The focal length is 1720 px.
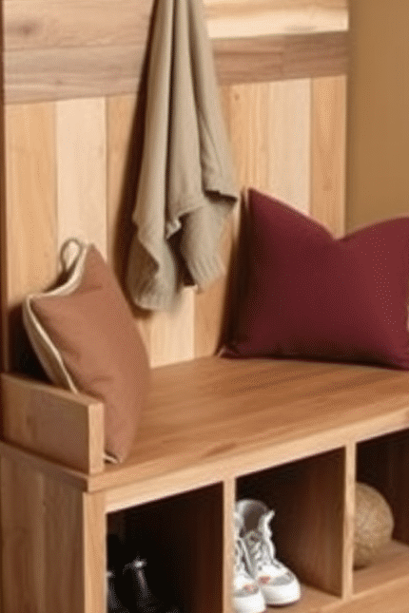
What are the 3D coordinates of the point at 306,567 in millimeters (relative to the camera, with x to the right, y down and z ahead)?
(212, 541, 3640)

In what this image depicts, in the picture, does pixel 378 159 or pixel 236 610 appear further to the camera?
pixel 378 159

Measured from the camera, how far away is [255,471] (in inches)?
136

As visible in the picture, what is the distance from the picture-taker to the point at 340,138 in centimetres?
405

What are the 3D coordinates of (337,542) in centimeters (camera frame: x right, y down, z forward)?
(27, 48, 355)

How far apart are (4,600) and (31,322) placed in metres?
0.56

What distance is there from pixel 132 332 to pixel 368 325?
570 millimetres

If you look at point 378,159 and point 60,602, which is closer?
point 60,602

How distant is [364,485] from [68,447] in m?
0.96

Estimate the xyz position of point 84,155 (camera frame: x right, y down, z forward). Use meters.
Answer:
(-0.24, -0.30, 3.42)

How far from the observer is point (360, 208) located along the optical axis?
4177 millimetres

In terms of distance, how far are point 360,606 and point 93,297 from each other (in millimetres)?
881

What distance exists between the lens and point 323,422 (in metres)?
3.42

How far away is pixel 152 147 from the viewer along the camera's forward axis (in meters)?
3.44

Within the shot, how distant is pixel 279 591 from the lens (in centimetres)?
351

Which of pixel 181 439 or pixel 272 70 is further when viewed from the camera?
pixel 272 70

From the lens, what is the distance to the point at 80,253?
3.40 meters

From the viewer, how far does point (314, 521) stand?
360cm

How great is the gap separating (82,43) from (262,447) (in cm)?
86

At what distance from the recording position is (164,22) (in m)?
3.46

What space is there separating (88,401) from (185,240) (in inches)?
22.9
